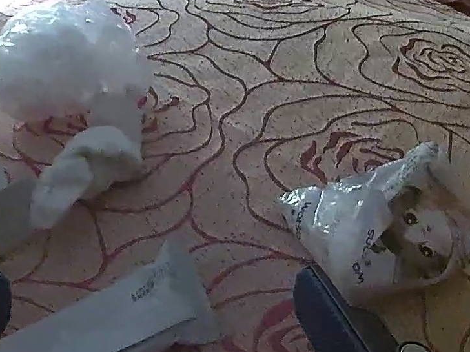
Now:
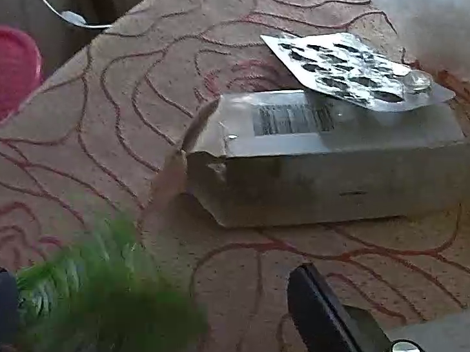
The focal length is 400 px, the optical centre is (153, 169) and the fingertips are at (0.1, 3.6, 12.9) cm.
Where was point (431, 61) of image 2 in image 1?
[32, 117]
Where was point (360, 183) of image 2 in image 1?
out of view
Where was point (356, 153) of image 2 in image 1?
out of view
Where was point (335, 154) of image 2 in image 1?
out of view
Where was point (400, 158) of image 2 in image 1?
out of view
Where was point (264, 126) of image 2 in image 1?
out of view
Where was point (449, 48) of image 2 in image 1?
[34, 102]
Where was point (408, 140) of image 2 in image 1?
out of view
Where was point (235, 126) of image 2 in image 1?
out of view
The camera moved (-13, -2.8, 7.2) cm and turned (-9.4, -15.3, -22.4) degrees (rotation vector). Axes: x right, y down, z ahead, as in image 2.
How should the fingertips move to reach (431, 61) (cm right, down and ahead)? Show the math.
Same point in image 1: (32, 117)
Lens distortion: too large to triangulate
Depth by eye: about 16.3 cm
Right of the camera: about 14.3 cm
Down from the camera: about -5.6 cm
Offset = (right, down, depth) - fingertips = (14.3, -5.6, 16.3) - (0.1, 3.6, 12.9) = (14.2, -9.2, 3.4) cm
Is that point where the fingertips would close? no
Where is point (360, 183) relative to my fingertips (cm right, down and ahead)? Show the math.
Same point in image 1: out of view, so can't triangulate
Depth by eye: about 12.7 cm
Right of the camera: about 7.3 cm
Down from the camera: about 0.5 cm
Offset = (right, down, depth) - fingertips = (7.3, 0.5, 12.7) - (0.1, 3.6, 12.9) = (7.2, -3.1, -0.2) cm
Is that point where the fingertips would close? no
